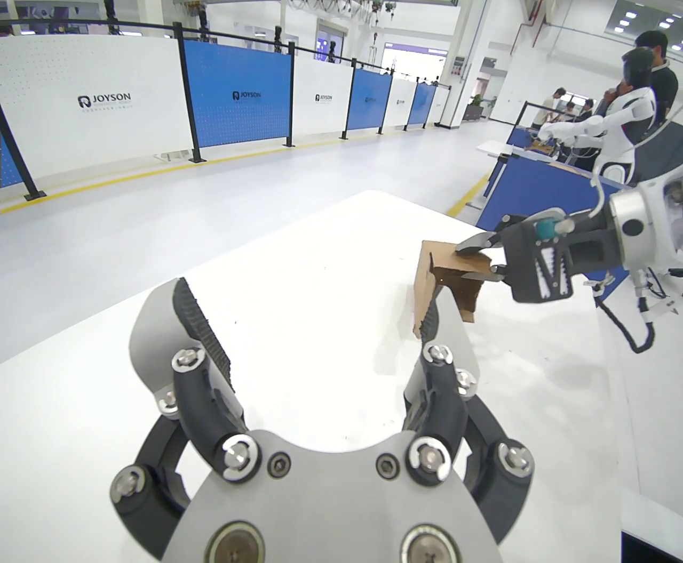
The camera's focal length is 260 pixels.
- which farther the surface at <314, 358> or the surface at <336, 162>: The surface at <336, 162>.
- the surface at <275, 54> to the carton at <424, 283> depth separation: 2.30 m.
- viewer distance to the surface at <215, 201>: 2.05 m.
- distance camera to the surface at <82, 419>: 0.21 m.
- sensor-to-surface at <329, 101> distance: 3.66 m.
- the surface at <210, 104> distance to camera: 2.38 m.
